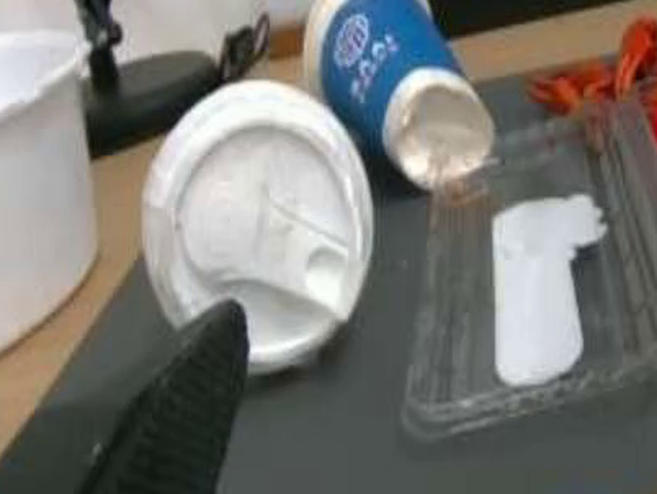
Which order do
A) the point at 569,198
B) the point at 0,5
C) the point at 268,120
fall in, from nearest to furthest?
the point at 268,120 → the point at 569,198 → the point at 0,5

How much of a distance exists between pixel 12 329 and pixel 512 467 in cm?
28.1

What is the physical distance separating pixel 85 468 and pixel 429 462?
0.649 ft

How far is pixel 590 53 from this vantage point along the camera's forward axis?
0.602 metres

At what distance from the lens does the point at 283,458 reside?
301 mm

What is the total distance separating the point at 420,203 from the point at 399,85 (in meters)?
0.050

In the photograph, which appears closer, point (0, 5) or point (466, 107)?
point (466, 107)

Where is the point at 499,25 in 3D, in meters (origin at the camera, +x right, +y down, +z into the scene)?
(0.156, -0.152, 0.716)

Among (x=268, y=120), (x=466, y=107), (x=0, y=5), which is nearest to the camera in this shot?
(x=268, y=120)

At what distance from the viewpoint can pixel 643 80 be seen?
1.489 feet

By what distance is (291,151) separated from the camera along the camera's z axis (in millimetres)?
320

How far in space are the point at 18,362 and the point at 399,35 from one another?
23.4cm

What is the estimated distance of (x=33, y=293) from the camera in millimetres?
447

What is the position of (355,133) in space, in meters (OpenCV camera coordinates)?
(0.018, -0.051, 0.486)

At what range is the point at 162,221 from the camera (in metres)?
0.319

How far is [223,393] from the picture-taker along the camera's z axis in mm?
117

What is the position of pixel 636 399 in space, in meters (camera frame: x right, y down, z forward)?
(0.107, 0.040, 0.264)

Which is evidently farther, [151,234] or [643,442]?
[151,234]

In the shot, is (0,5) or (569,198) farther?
(0,5)

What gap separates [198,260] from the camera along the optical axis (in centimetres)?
31.9

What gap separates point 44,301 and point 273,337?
6.95 inches

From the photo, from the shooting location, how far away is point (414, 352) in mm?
317

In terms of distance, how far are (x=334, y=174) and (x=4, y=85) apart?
1.010 feet
